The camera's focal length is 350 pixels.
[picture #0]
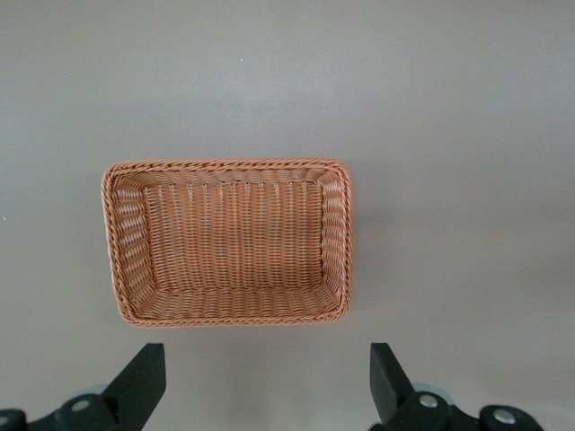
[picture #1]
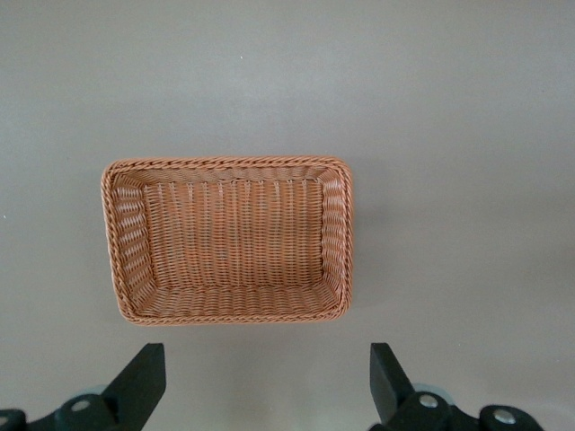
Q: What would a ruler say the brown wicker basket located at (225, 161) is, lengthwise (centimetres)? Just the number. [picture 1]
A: 34.2
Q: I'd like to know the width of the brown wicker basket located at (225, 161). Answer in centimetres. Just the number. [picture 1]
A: 23.9
